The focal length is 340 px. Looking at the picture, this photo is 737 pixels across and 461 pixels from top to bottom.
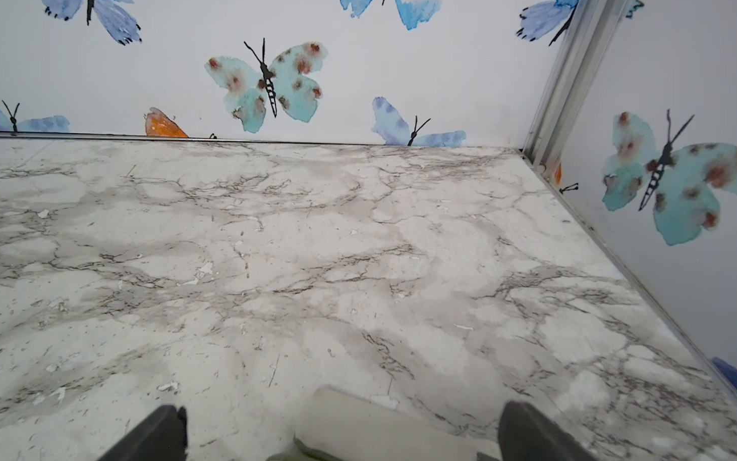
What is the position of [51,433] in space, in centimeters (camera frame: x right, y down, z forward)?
(-16.9, 10.1, 16.3)

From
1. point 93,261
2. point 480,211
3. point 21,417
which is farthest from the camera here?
point 480,211

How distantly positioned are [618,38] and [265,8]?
0.389m

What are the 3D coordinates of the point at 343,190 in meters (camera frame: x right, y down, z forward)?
(-0.028, -0.041, 0.368)

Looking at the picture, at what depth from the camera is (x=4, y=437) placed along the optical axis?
0.159 meters

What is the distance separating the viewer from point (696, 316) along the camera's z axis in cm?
31.8

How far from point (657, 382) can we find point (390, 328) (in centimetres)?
16.9

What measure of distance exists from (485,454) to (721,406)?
0.161 metres

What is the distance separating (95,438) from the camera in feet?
0.539

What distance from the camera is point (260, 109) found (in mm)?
437

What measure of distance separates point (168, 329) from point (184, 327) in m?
0.011

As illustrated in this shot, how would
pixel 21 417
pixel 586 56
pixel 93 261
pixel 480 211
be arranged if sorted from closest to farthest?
pixel 21 417, pixel 93 261, pixel 480 211, pixel 586 56

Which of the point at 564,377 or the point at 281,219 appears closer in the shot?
the point at 564,377

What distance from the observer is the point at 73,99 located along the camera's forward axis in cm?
40.0

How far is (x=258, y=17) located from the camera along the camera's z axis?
38.3cm

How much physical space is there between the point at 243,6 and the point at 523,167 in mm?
379

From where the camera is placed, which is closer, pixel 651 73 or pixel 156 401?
pixel 156 401

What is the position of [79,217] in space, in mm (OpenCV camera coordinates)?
(-268, -11, 287)

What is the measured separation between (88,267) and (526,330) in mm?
335

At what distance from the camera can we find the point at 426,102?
458mm

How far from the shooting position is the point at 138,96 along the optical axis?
409mm

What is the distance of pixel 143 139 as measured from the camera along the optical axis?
43.8 centimetres

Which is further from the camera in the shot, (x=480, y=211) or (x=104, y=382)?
(x=480, y=211)
